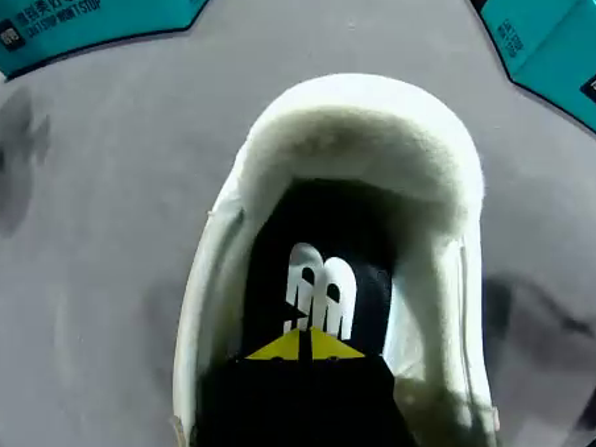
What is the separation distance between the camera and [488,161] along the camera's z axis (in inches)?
6.58

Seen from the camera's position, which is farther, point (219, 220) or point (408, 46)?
point (408, 46)

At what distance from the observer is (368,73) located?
0.182 m

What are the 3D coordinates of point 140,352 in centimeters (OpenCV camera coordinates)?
(-9.5, 7.6, 13.5)

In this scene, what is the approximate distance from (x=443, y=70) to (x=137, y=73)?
258 mm

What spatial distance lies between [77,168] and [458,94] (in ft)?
1.000

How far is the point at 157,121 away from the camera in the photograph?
0.171 metres

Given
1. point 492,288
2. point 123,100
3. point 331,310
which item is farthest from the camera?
point 123,100

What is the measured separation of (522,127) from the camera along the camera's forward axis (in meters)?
0.177

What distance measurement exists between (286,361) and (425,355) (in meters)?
0.045

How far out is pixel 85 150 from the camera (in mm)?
167

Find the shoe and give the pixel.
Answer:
(342, 143)

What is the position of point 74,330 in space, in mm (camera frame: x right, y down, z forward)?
(-154, 72, 135)

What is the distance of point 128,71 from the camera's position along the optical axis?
0.185 metres

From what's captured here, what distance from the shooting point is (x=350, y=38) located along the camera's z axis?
192mm

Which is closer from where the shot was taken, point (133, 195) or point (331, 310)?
point (331, 310)

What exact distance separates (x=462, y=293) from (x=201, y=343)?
71 millimetres

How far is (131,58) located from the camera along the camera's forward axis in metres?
0.189
